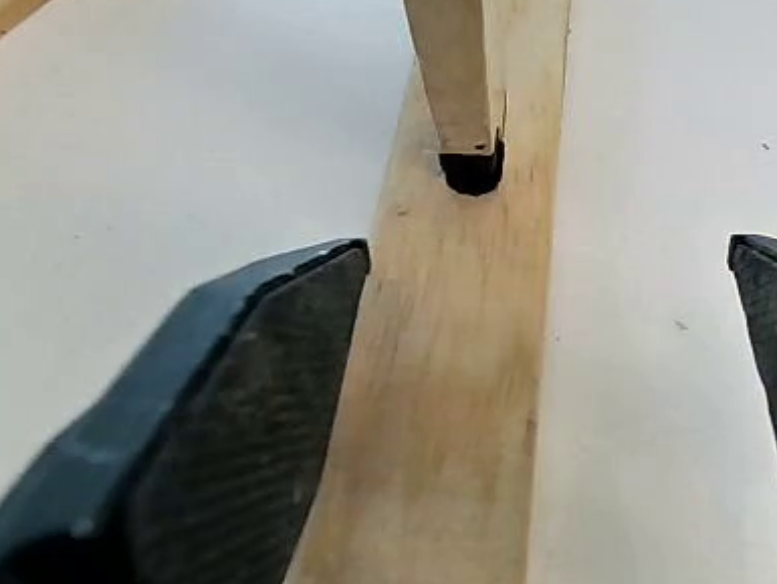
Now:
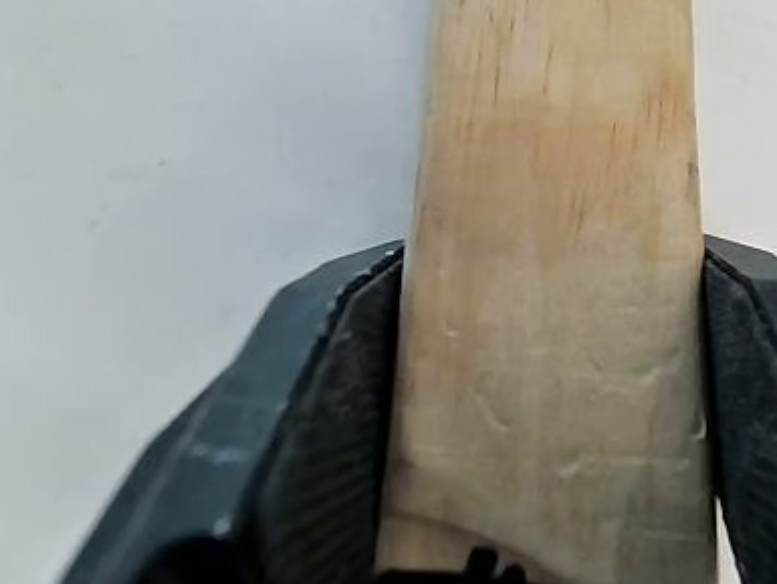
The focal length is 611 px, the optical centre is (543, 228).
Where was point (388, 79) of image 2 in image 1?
hidden
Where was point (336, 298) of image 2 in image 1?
on the gripper
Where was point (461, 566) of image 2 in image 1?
out of view
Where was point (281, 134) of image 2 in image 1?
hidden
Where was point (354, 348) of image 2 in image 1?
on the gripper
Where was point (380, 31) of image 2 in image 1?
hidden
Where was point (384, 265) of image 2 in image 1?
on the gripper
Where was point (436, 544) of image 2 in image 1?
out of view
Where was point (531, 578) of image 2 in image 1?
out of view
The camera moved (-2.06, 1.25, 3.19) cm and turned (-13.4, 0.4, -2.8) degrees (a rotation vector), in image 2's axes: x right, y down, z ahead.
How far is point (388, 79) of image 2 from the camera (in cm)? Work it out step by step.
Same point in image 1: hidden, so can't triangulate
Estimated depth ≈ 10.1 cm
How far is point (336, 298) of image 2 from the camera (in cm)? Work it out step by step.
Same point in image 1: it moves with the camera, so can't triangulate
Estimated depth ≈ 7.2 cm
